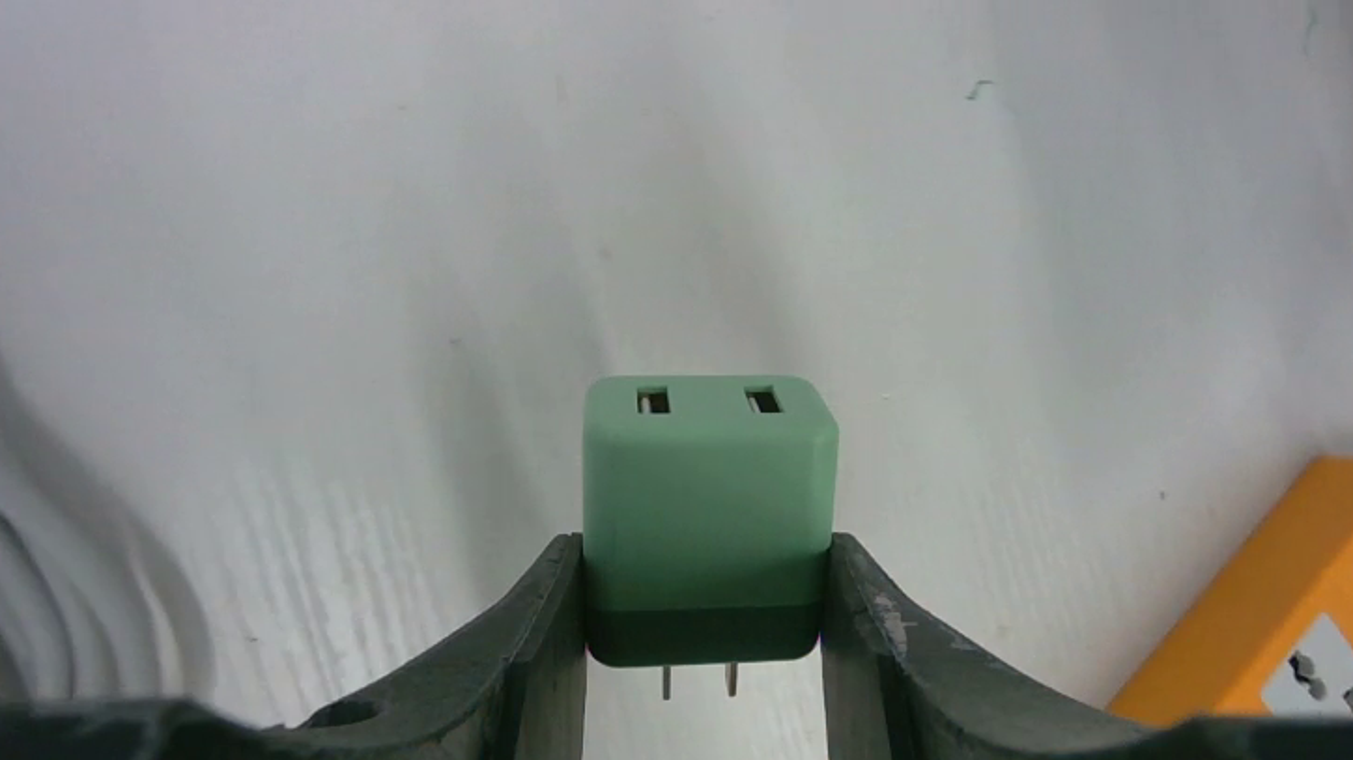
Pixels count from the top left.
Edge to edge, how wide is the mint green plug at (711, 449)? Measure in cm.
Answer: roughly 4.0 centimeters
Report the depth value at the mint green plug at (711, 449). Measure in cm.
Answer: roughly 12.4 centimeters
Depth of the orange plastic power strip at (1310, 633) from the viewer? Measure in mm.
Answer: roughly 227 millimeters
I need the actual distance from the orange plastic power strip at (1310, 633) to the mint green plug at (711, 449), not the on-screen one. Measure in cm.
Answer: roughly 20.5 centimeters
